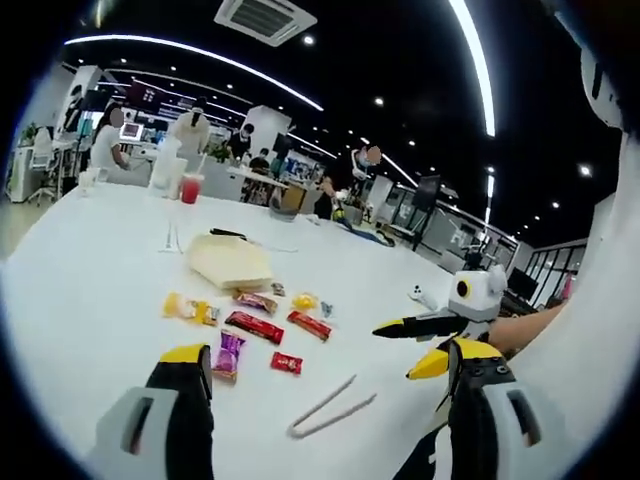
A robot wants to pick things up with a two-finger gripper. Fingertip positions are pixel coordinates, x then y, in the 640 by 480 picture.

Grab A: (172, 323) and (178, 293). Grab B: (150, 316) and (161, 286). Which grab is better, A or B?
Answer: A

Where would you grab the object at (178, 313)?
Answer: [[181, 325], [189, 298]]

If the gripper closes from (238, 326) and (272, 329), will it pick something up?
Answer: No

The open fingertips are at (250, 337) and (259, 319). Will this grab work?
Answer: Yes

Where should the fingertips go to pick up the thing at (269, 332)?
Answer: [[251, 340], [269, 321]]

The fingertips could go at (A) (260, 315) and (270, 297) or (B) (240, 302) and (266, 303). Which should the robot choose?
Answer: A

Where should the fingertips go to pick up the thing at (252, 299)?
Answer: [[265, 320], [274, 297]]

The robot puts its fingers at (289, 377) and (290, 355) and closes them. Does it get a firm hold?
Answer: Yes

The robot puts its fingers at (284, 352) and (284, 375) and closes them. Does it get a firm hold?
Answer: Yes

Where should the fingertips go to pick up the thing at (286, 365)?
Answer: [[283, 375], [288, 353]]

